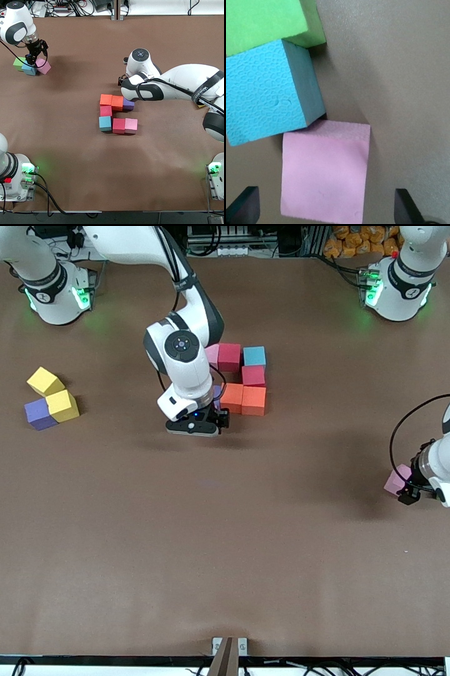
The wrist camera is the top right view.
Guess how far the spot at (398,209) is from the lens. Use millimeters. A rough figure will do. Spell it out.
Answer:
one hundred thirty-nine millimetres
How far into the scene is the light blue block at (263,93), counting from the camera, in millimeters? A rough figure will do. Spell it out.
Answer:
one hundred fifty-three millimetres
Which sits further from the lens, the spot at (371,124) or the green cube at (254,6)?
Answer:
the spot at (371,124)
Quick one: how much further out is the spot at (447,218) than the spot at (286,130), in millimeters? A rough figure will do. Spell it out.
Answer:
fifty-eight millimetres
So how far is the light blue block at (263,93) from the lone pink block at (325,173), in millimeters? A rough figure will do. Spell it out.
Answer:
sixty-eight millimetres
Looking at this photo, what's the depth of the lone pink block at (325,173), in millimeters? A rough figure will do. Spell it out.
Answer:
one hundred fifty-seven millimetres
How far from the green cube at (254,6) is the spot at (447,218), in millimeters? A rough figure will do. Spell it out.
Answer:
two hundred thirty-eight millimetres
